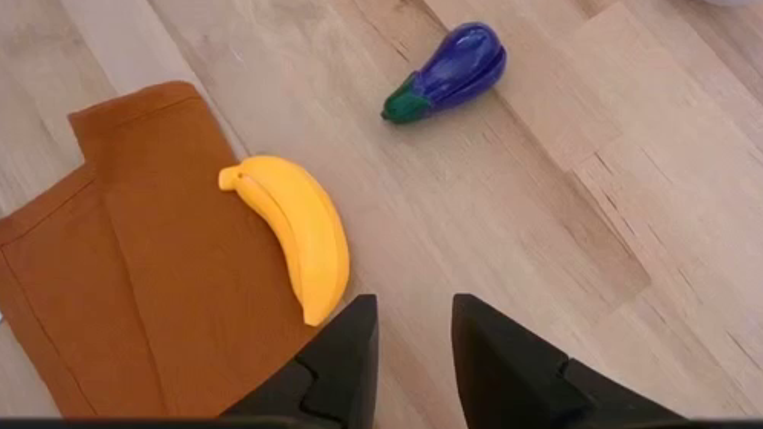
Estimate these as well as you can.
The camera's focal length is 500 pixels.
Query: Tell me the x, y and z of the banana as seen from the camera, in m, with x right, y down, z forward.
Result: -0.039, 0.002, 0.251
Query: camera frame (x right, y down, z forward): where is the dark purple eggplant relative to the fingertip point, in m?
Result: 0.029, -0.102, 0.153
